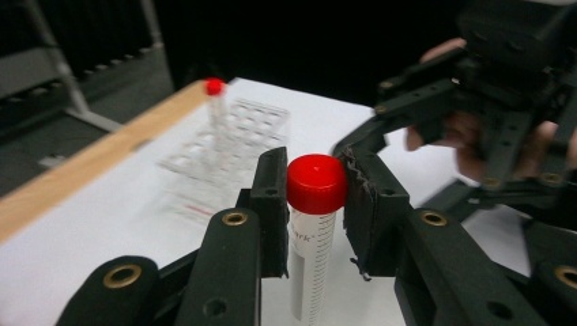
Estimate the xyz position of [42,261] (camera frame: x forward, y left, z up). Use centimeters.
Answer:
(29.2, 24.4, -9.8)

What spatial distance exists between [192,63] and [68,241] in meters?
1.32

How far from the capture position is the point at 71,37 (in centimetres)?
185.6

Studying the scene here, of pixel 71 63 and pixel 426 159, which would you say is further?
pixel 71 63

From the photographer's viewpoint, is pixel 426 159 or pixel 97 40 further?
pixel 97 40

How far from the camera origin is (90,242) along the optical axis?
31.0 centimetres

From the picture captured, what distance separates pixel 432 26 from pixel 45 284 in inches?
38.33

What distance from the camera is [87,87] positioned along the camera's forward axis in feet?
6.32

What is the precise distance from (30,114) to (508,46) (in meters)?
2.16

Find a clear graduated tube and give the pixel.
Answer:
[308,251]

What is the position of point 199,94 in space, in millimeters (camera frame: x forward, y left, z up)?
(608, 184, 143)

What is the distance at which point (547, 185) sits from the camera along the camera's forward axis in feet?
0.44

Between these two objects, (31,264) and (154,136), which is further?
(154,136)

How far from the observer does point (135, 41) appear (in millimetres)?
2267

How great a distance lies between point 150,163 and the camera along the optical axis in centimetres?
41.0

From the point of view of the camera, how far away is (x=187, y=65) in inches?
57.66

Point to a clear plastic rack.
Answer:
(232, 143)

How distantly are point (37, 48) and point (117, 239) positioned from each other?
5.110 feet

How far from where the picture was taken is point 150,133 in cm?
49.8
